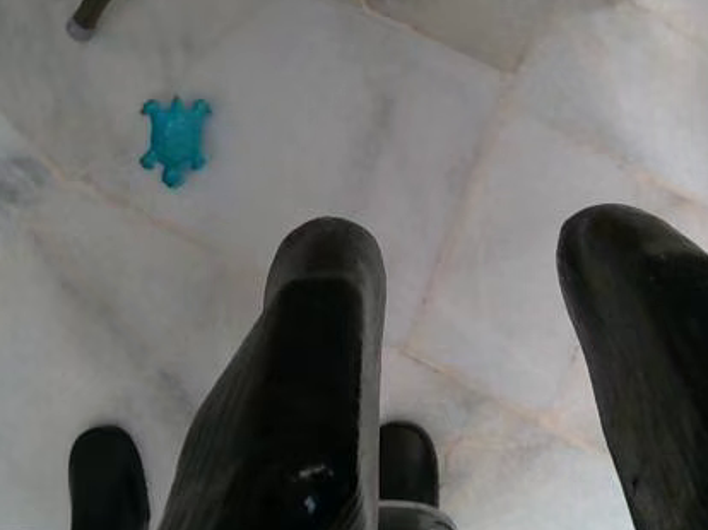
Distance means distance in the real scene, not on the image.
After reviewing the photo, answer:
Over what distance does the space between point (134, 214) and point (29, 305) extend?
0.439 ft

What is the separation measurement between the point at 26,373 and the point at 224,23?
15.46 inches

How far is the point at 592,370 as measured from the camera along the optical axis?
0.09 metres

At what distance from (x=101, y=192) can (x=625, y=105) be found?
0.51 m

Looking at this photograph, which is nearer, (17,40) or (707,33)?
(707,33)

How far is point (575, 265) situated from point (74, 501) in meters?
0.65

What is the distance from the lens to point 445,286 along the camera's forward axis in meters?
0.64

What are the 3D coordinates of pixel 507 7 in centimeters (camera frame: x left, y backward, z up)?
(-15.1, -65.2, 25.3)

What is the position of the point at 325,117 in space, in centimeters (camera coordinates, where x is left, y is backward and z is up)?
(2.6, -66.3, 14.4)

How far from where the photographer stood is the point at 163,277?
667 millimetres

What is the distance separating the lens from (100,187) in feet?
2.25

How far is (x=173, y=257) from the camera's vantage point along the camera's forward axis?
2.190 ft

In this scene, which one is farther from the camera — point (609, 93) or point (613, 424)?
point (609, 93)

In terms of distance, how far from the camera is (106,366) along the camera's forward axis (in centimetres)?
66.8

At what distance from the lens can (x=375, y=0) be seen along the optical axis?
0.67m

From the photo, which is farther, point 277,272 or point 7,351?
point 7,351

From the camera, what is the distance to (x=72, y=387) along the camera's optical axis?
0.67 meters

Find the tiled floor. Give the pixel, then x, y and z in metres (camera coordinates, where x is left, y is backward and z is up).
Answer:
[16,47], at (0.349, -0.716, 0.227)

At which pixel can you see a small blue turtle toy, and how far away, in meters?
(173, 137), 0.662 meters
